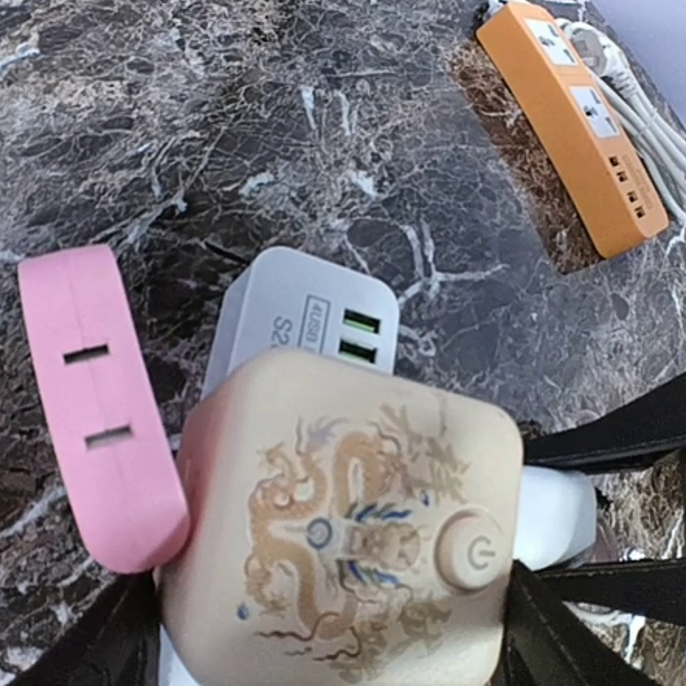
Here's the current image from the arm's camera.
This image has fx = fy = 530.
A scan reads the image's pixels row by row starting from the top. Which does it reach first, the orange power strip near (573, 135) or the pink two-slot adapter near (103, 407)?
A) the orange power strip
B) the pink two-slot adapter
A) the orange power strip
If the pink two-slot adapter near (103, 407) were pushed sideways toward the image's middle, would it go right or left?
A) right
B) left
A) right
If the pink two-slot adapter near (103, 407) and the white USB charging strip near (297, 306) were towed in a line straight toward the camera, would the white USB charging strip near (297, 306) be in front?
A) no
B) yes
A) no
In this photo, which edge of the pink two-slot adapter near (103, 407) faces toward the white USB charging strip near (297, 306): left or right?
A) right
B) left
A) right
Treated as a south-up map, would the pink two-slot adapter near (103, 407) lie to the north of the orange power strip near (573, 135)?
A) yes
B) no
A) yes
To place a cup beside the orange power strip near (573, 135) on the side away from the white USB charging strip near (297, 306), should it go left or right of the orange power strip near (573, 135) in the image?
A) right
B) left
A) right
